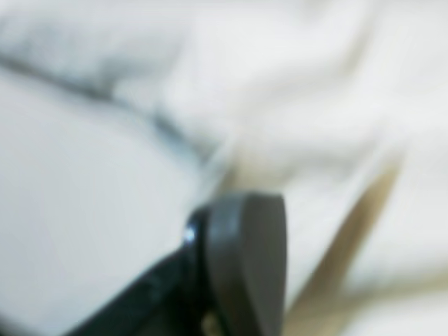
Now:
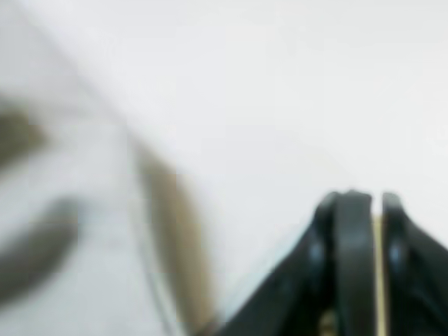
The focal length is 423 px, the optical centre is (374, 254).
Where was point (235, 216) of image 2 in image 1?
out of view
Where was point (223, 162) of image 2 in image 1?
out of view
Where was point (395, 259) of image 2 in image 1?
on the gripper
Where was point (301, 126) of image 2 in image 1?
out of view
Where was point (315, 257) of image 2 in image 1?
on the gripper
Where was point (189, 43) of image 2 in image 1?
out of view
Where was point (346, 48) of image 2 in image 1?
out of view
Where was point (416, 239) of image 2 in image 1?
on the gripper
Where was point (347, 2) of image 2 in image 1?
out of view
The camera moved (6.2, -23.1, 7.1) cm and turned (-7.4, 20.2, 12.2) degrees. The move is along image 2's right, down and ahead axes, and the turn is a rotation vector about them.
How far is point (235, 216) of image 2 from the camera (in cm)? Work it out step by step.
Same point in image 1: out of view, so can't triangulate
Depth by eye ~ 14.3 cm
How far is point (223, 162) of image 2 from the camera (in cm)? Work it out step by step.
Same point in image 1: out of view, so can't triangulate
Depth by eye ~ 14.2 cm
